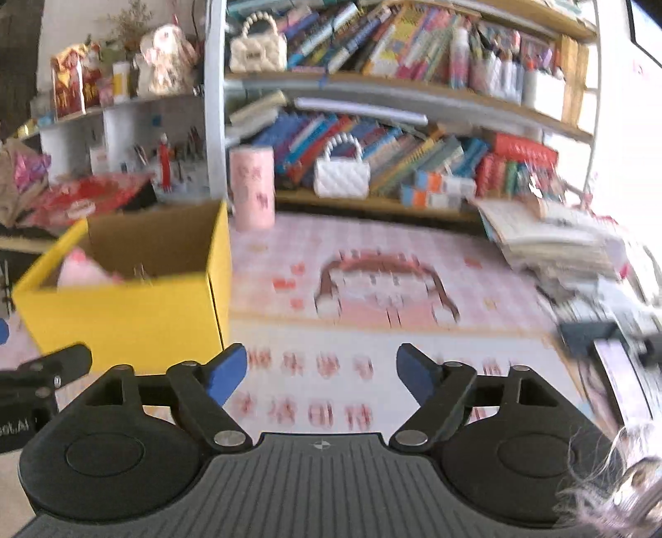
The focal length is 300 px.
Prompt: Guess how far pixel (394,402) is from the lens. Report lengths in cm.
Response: It's 28 centimetres away.

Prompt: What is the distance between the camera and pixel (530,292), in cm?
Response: Estimated at 46 centimetres.

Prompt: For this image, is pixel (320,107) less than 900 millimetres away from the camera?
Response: Yes

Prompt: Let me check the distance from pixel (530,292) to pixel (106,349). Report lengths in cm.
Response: Straight line: 63 centimetres.

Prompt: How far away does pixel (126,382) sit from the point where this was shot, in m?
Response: Looks like 0.07 metres.

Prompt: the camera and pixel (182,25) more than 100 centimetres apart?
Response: No

